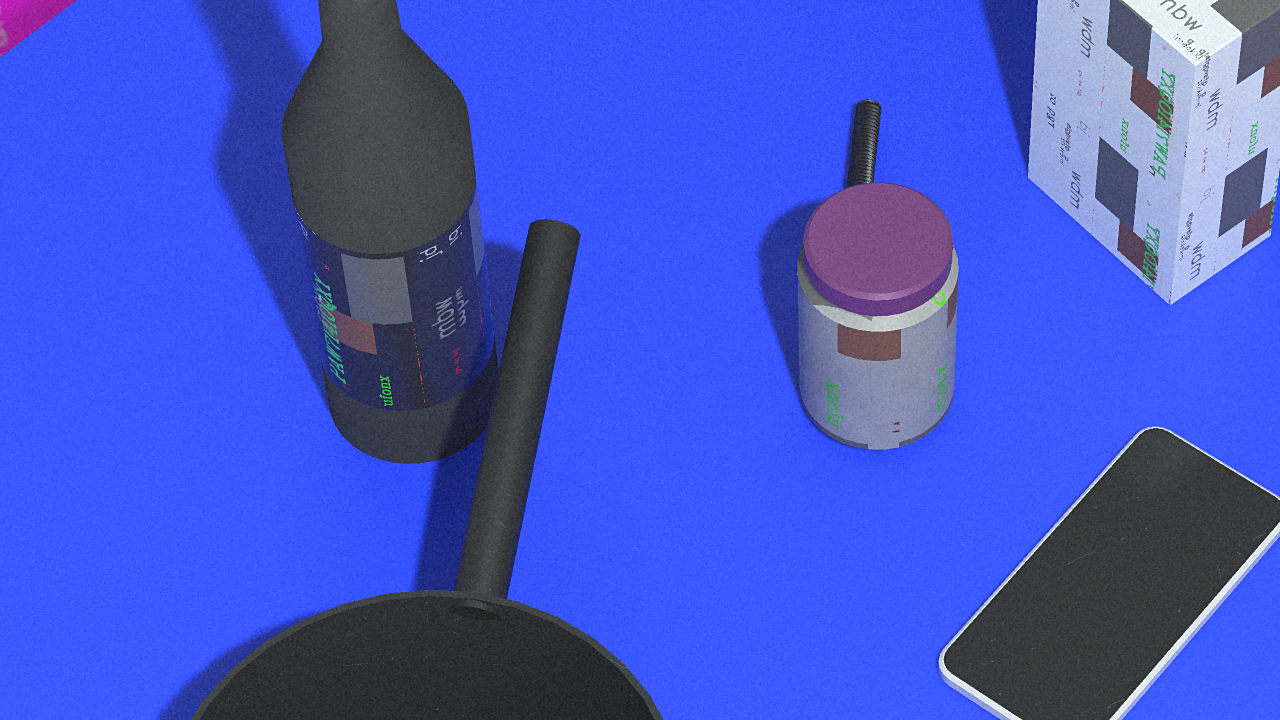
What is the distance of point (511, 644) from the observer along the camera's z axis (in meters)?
1.634

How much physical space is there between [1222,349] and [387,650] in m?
0.412

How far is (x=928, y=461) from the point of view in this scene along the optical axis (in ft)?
5.852

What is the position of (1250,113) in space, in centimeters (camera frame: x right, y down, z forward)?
(26.0, -10.5, 175.5)

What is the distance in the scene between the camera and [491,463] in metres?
1.641

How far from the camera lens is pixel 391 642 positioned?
5.378ft

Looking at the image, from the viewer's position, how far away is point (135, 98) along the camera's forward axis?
1922mm

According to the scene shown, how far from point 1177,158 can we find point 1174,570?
174 mm

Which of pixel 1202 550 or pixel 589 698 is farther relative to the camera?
pixel 1202 550

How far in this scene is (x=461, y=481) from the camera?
70.37 inches

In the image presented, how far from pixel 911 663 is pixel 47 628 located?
0.366 metres

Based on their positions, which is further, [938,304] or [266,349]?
[266,349]

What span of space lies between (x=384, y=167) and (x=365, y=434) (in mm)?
184

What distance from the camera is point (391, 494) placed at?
1.785 m

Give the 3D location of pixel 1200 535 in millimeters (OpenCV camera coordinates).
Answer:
(237, 74, 1746)

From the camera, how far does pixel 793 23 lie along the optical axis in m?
1.933
